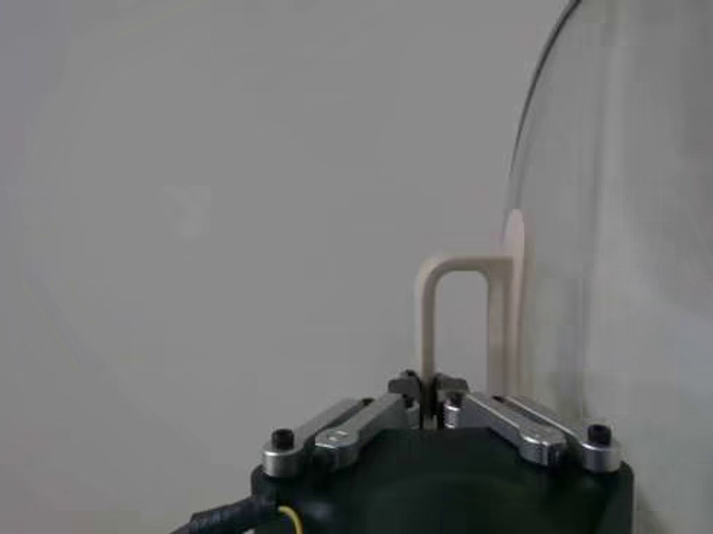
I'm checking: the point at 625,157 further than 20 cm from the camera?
yes
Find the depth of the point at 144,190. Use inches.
Depth: 23.7 in.
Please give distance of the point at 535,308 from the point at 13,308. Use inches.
Around 25.9 in.
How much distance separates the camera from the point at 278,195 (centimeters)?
Roughly 58.1 cm from the viewpoint.
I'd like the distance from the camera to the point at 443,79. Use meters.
I'd say 0.527 m.
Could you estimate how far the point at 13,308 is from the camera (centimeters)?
I'd say 65.1 cm.
